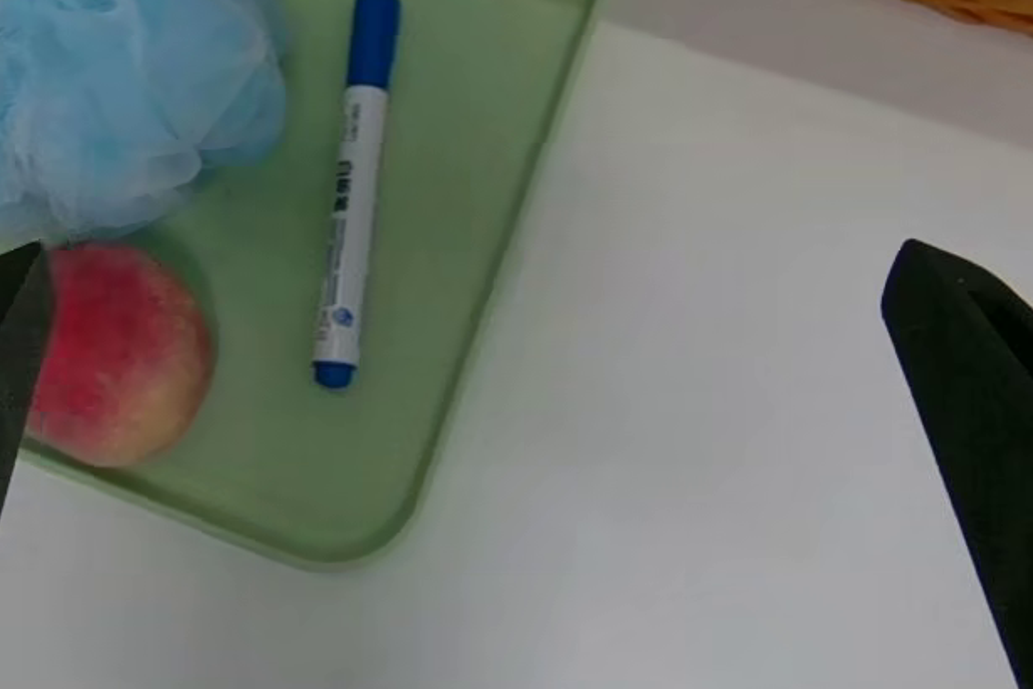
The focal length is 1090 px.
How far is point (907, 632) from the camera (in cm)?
35.5
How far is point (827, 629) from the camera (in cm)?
35.8
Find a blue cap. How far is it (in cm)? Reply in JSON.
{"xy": [373, 29], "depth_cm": 39.5}
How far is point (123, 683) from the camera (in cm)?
38.2
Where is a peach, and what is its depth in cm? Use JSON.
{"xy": [128, 370], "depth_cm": 33.6}
